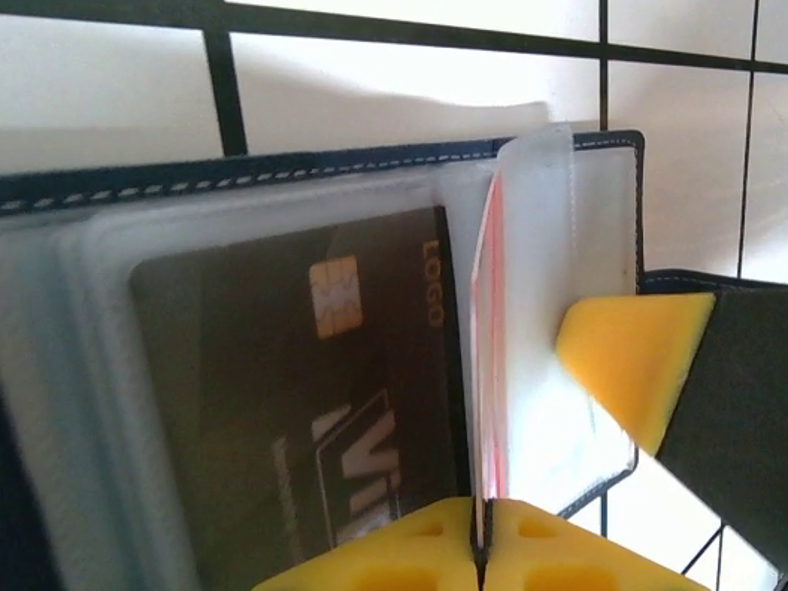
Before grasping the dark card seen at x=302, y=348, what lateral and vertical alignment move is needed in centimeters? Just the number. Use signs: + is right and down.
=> [-2.8, -2.7]
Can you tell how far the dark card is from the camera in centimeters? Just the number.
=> 9.2
